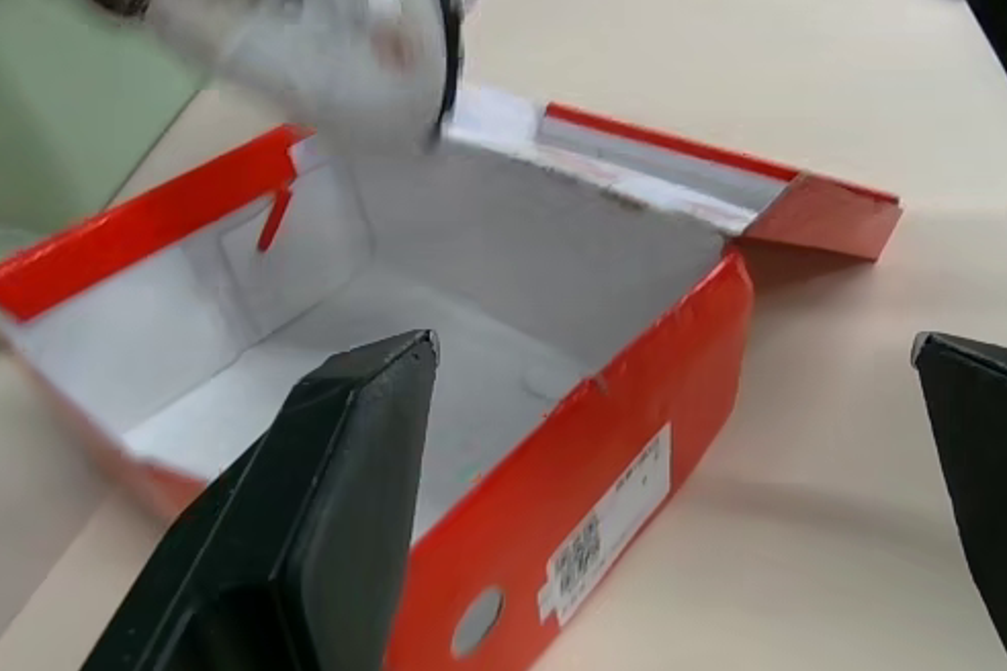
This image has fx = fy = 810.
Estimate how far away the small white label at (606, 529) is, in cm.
24.5
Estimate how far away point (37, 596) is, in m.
0.258
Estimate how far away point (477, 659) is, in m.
0.197
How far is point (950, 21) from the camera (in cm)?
55.5
